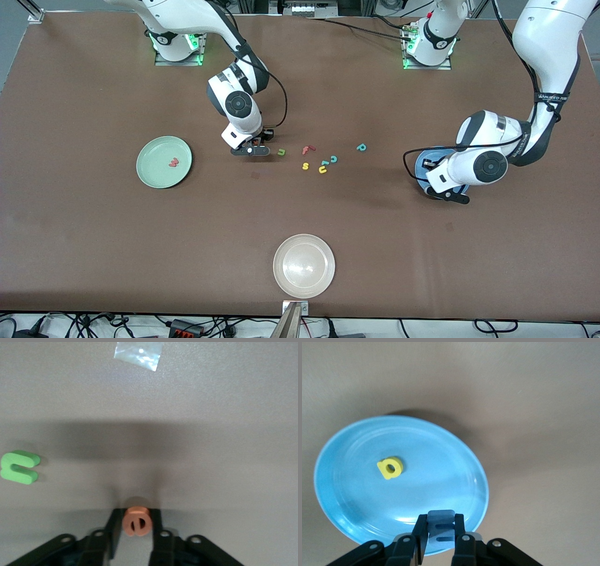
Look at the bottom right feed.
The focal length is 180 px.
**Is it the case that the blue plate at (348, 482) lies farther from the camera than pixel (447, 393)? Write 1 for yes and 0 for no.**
1

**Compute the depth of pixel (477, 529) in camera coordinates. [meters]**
0.263 m

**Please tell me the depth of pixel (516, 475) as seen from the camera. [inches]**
8.9 in

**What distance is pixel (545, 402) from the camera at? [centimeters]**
18.7 cm

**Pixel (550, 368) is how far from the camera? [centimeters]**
17.4 cm

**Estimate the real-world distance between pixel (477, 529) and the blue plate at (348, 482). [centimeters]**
18.5 cm

